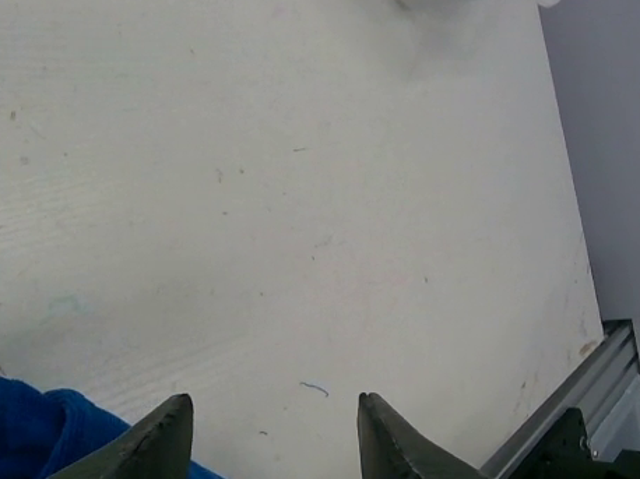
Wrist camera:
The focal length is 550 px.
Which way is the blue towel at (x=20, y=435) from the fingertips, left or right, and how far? 90 mm to the left
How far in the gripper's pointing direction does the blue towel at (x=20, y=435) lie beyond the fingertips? 12 mm
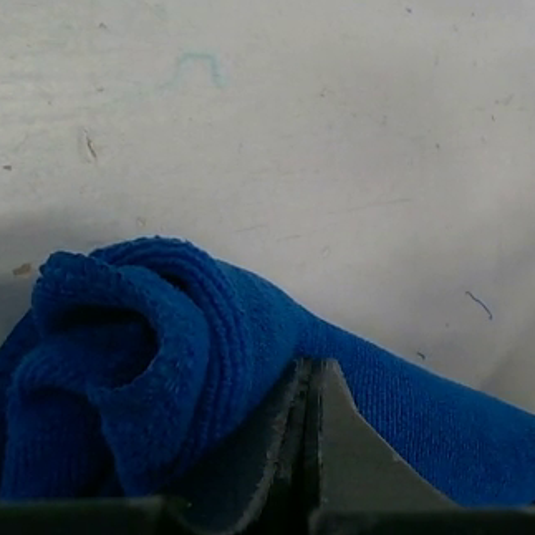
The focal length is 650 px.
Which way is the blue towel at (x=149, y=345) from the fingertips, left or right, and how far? 27 mm to the left
